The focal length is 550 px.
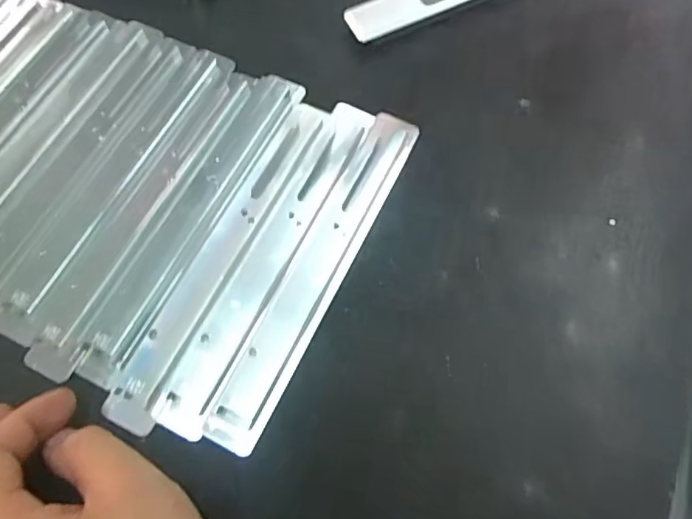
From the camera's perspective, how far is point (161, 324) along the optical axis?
28.1 cm

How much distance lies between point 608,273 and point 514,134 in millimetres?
98

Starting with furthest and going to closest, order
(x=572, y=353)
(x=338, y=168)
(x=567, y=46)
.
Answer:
(x=567, y=46)
(x=338, y=168)
(x=572, y=353)

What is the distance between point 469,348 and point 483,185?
0.316 ft

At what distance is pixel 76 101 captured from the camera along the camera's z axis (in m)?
0.33

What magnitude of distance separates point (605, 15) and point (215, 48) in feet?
0.86

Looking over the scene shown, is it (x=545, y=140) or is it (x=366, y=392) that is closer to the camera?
(x=366, y=392)

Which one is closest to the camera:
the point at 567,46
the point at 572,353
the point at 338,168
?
the point at 572,353

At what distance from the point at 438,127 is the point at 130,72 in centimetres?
19.6

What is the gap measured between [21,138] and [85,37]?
8.3 centimetres

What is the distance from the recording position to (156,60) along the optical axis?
1.156 ft

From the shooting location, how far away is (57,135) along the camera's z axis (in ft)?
1.06

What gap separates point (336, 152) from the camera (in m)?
0.33

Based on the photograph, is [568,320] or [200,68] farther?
[200,68]

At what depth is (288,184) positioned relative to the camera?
1.028 ft

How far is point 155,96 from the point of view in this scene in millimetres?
339

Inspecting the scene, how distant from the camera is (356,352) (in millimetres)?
290

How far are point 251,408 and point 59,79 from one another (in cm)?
23.7

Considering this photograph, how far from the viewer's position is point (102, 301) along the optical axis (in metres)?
0.28

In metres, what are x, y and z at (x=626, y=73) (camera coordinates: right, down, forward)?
(0.181, -0.120, 0.353)

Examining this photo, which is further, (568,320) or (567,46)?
(567,46)

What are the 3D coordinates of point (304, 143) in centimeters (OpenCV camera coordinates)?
(-2.5, -7.0, 32.9)

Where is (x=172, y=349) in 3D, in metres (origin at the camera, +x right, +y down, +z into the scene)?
(-0.087, 0.045, 0.273)
